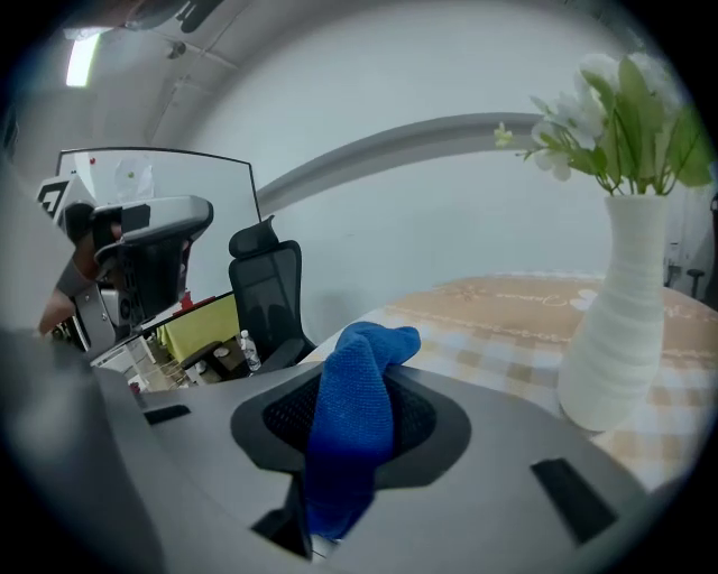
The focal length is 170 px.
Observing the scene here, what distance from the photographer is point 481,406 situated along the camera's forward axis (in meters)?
0.051

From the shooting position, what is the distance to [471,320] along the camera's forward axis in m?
0.277

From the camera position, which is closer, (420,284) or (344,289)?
(420,284)

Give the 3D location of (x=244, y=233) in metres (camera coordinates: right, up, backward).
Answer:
(-0.561, 0.228, -0.725)

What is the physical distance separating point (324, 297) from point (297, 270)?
1.932 feet

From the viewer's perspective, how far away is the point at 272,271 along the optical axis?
718 millimetres

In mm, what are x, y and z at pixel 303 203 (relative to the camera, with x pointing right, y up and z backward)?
(-379, 532, -1086)

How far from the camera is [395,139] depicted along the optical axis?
74.8cm

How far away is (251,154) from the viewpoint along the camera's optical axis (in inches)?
36.89

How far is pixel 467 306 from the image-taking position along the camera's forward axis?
327mm

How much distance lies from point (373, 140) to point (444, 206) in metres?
0.515

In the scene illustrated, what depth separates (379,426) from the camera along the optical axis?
0.233ft

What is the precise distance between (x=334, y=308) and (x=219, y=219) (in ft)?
3.129

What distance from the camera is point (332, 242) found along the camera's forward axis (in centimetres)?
109.9

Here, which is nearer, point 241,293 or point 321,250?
point 241,293

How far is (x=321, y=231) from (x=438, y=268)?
77.6 cm

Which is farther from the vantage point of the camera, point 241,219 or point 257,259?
point 241,219
